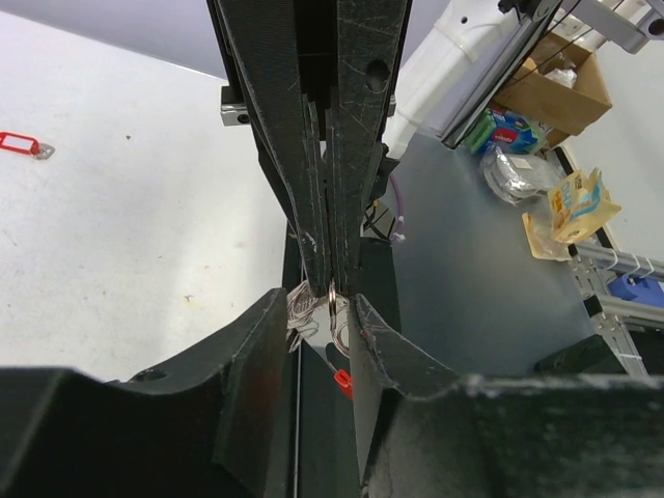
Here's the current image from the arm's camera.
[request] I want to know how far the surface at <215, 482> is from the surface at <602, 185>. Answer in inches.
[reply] Around 29.0 in
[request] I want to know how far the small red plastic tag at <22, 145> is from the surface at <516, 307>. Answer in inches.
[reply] Around 28.3 in
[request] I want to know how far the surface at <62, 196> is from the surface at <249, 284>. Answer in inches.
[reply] Around 9.5 in
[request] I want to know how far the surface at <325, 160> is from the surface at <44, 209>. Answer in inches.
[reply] Around 17.7 in
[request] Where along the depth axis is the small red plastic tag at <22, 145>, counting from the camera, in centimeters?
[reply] Around 48.8 cm
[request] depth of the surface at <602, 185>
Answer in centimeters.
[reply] Around 63.6 cm
